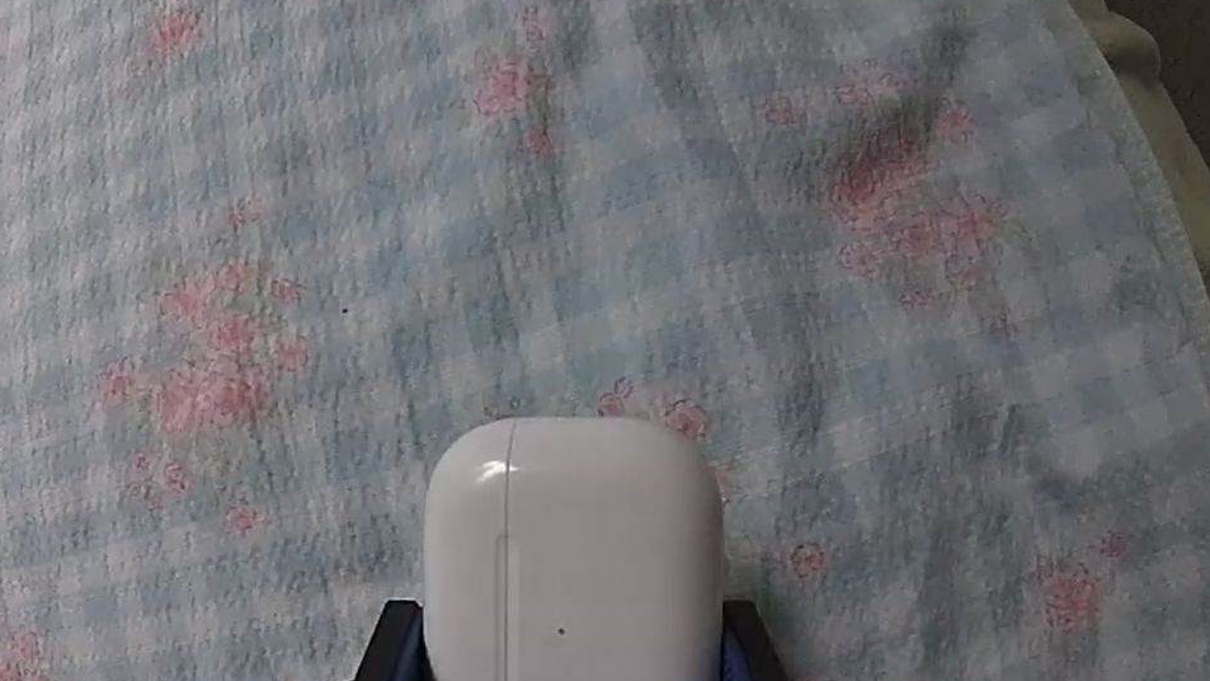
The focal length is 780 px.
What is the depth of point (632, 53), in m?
0.16
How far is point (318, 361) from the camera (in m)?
0.16
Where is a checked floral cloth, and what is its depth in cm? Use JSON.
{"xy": [335, 93], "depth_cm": 16.7}
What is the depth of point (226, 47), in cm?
17.0
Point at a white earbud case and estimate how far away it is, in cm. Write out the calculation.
Location: (573, 623)
Opposite edges: (423, 613), (721, 613)
Size in the image = 721 - 423 = 298 px
Real size ≈ 4.2 cm
Distance = focal length · real size / size in the image = 780 · 4.2 / 298 = 11.0 cm
